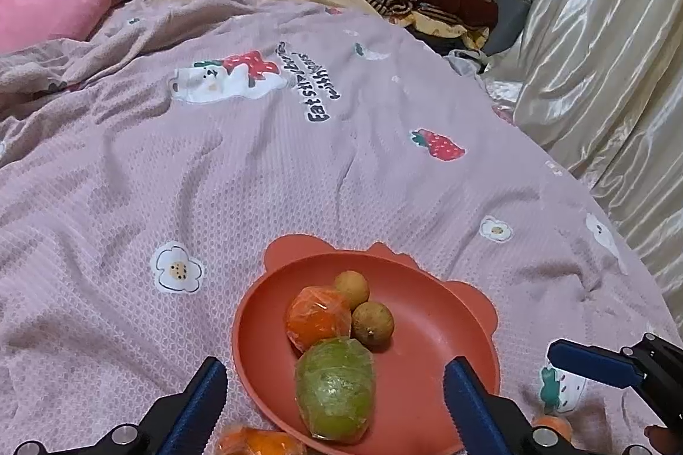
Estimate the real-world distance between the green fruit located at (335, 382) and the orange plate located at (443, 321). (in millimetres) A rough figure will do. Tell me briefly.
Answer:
Close to 103 mm.
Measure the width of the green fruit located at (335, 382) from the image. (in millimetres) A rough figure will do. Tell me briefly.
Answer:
roughly 36 mm
